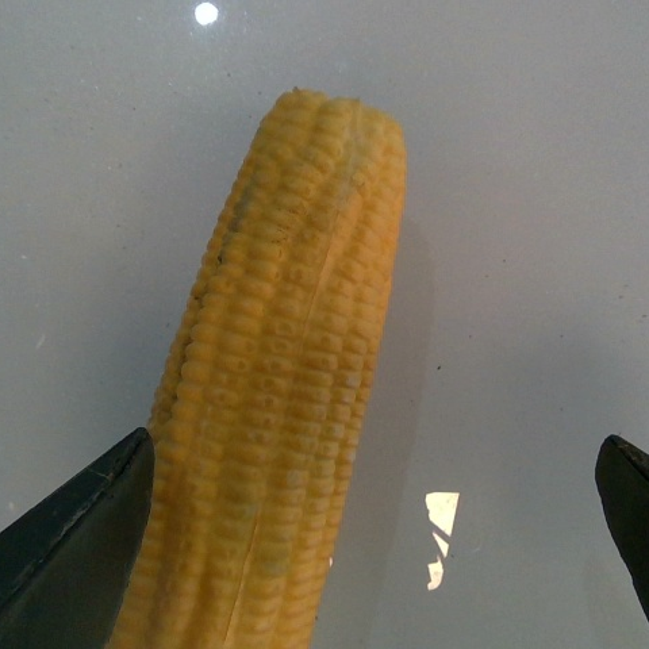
sideways offset the corn at <283, 392> vs gripper
=> Left by 0.7 inches.
Estimate the vertical offset, in the gripper's own frame, from the end-effector axis to the corn at <283, 392>.
=> Up by 0.2 inches.
would 1 inch of forward travel leave the gripper short of the corn at <283, 392>
[A] No
[B] Yes
=> [A]
